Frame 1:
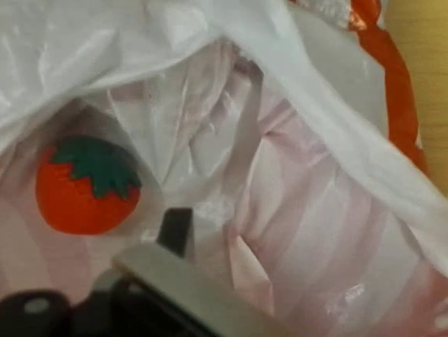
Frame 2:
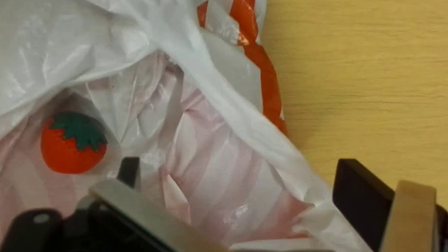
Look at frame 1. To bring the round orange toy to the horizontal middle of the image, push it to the right.
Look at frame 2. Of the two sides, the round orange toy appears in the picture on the left.
